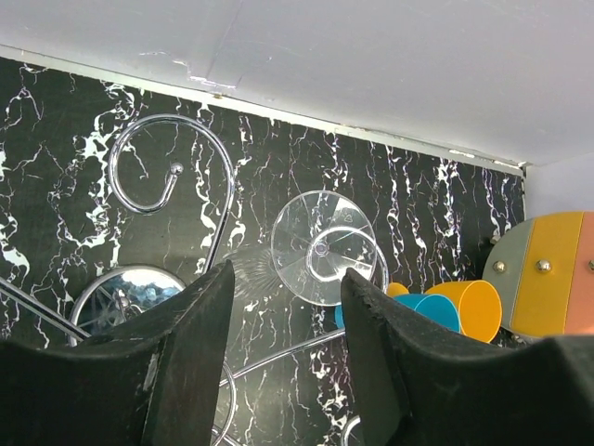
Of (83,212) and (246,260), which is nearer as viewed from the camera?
(83,212)

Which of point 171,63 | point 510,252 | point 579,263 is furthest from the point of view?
point 510,252

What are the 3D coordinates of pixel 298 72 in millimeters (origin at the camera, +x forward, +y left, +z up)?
(500, -11, 211)

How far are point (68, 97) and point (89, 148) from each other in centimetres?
6.8

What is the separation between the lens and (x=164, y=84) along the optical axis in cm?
50.0

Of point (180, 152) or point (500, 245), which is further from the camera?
point (500, 245)

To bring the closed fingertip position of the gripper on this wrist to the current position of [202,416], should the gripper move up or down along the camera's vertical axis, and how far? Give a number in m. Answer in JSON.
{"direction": "down", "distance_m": 0.035}

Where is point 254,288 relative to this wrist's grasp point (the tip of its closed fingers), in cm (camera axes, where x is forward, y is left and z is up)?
(36.7, 4.8, -7.0)

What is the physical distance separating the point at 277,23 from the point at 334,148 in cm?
24.0

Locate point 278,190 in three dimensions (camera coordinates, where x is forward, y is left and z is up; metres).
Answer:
(0.554, 0.017, 0.052)

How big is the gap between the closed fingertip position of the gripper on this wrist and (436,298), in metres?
0.359

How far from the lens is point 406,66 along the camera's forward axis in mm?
490

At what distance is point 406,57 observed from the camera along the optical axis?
0.470 meters

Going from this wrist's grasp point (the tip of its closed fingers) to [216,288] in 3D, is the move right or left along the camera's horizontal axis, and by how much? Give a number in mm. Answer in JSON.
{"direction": "left", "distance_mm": 22}

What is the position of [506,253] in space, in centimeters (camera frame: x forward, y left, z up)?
(67.3, -40.3, -5.2)

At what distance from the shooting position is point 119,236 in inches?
17.68

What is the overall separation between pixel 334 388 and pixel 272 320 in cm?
14.8

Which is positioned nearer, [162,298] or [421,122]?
[162,298]

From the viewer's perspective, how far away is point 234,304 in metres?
0.501

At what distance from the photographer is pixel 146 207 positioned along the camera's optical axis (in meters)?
0.459

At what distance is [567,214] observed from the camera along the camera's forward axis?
620 millimetres

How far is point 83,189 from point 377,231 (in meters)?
0.446

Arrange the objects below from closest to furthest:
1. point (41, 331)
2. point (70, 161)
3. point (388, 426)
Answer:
point (388, 426) → point (41, 331) → point (70, 161)

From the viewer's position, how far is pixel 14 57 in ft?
1.396

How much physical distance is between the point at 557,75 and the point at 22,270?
730mm

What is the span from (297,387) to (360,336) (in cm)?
46.5

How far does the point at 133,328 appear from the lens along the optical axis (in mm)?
82
